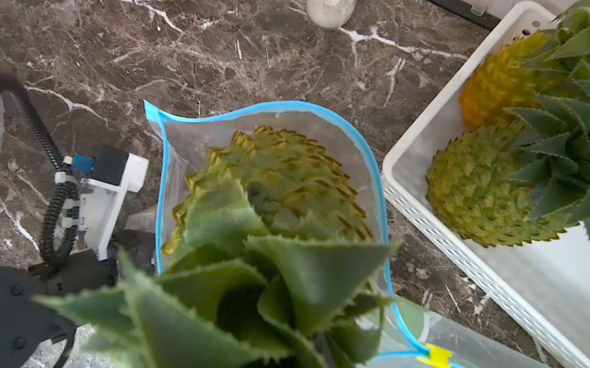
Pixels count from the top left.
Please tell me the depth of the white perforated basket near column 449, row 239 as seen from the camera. Estimated at 37.5 centimeters.
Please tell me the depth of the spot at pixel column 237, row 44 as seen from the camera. Estimated at 44.9 centimeters.
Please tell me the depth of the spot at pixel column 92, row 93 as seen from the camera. Estimated at 42.5 centimeters.
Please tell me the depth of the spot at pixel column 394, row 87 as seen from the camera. Estimated at 45.5 centimeters.
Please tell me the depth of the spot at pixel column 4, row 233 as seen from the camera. Estimated at 39.4 centimeters.
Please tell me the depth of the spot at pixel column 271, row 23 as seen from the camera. Estimated at 45.6 centimeters.
